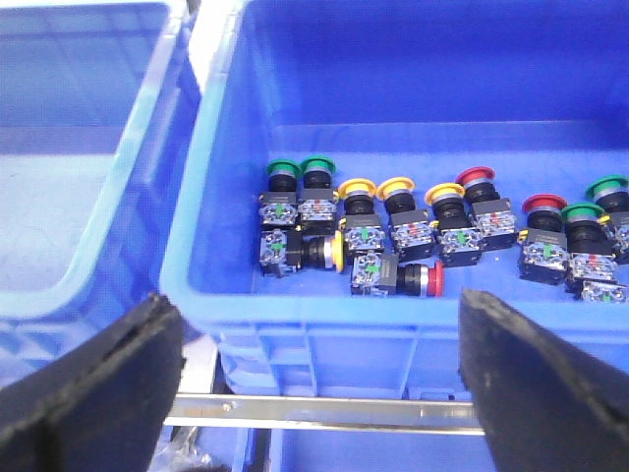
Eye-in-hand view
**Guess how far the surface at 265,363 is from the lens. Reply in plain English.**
That's 32.2 cm.

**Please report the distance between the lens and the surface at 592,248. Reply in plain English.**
Maybe 41.4 cm.

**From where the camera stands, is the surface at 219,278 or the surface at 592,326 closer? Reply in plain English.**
Looks like the surface at 592,326.

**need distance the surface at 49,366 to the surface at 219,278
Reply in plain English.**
About 26.4 cm, straight-line.

